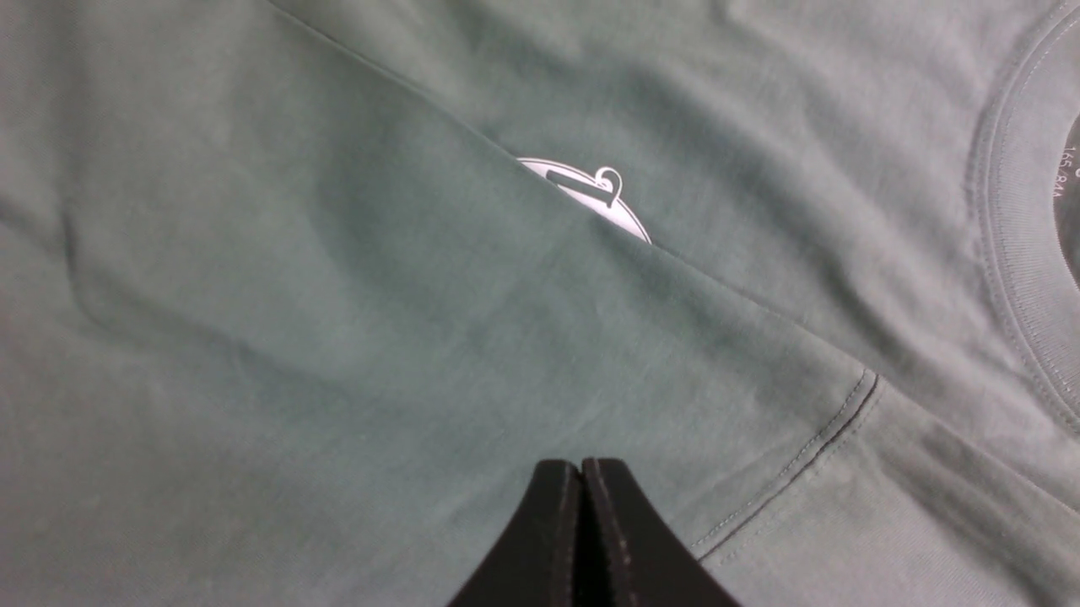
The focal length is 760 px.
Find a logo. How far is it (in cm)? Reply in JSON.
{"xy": [594, 190], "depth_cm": 22.8}
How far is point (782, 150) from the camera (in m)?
0.237
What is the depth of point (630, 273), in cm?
22.5
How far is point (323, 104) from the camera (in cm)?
22.2
